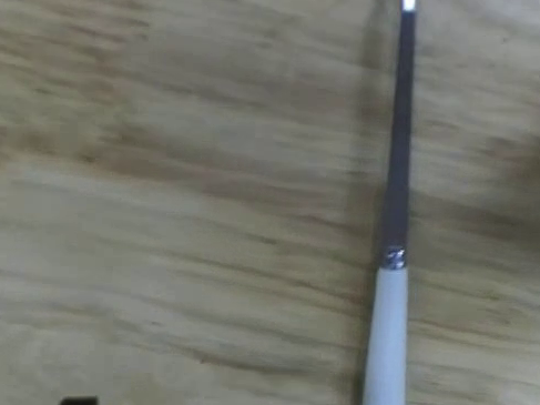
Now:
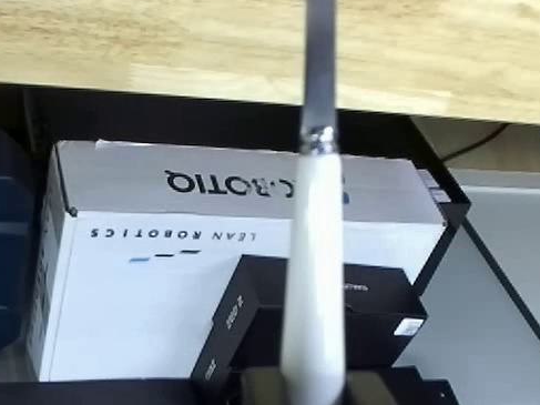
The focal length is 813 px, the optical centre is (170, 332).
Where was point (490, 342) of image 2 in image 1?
out of view
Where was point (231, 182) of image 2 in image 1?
out of view
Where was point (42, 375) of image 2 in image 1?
out of view
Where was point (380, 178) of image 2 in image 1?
out of view
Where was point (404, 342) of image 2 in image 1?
out of view
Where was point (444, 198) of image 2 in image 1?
out of view
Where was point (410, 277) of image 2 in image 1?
out of view
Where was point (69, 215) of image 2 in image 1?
out of view
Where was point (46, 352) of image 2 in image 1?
out of view
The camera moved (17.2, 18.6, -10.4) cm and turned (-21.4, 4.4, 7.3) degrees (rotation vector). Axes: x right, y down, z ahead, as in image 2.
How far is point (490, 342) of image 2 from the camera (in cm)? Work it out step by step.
In image 1: out of view, so can't triangulate
Estimated depth ~ 127.2 cm
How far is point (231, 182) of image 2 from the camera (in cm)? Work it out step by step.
In image 1: out of view, so can't triangulate
Estimated depth ~ 84.3 cm
